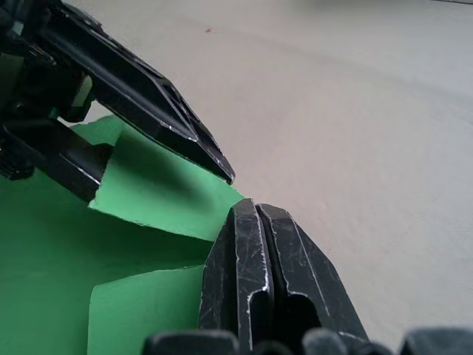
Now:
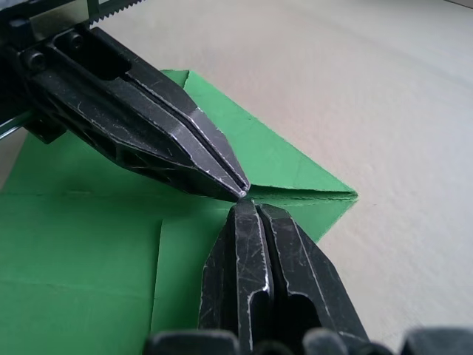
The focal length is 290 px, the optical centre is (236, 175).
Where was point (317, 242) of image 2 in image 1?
hidden
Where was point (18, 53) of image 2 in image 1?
moved
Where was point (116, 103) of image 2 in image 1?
moved
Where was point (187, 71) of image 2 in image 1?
hidden
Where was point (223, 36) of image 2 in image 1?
[181, 82]
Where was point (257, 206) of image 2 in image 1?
on the gripper
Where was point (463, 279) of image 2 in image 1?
hidden
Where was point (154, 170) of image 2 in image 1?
moved
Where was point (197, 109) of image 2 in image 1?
moved
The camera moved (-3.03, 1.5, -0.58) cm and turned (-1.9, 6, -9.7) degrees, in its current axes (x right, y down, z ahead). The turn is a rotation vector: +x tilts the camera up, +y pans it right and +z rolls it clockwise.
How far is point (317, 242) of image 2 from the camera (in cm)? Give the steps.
Match in image 1: hidden, so can't triangulate
Estimated depth: about 9.4 cm
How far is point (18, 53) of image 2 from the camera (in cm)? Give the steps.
Match in image 1: it moved, so can't triangulate
Estimated depth: about 8.1 cm
